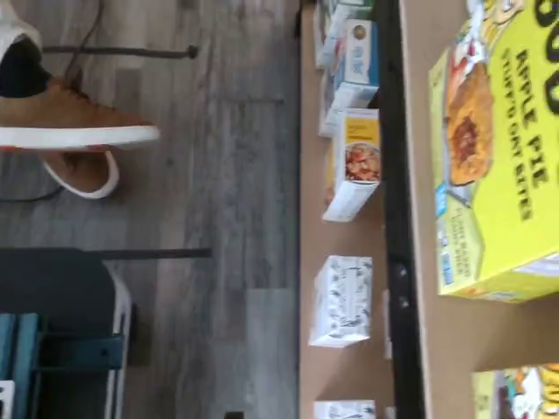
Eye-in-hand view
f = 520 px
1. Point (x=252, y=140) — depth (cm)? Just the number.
114.6
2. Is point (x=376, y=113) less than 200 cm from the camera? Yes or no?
yes
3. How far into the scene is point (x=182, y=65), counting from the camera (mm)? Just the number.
1198
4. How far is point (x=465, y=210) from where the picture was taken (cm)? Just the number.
28.6
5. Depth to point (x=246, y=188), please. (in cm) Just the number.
110.6
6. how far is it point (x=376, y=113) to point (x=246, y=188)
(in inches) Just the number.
13.8
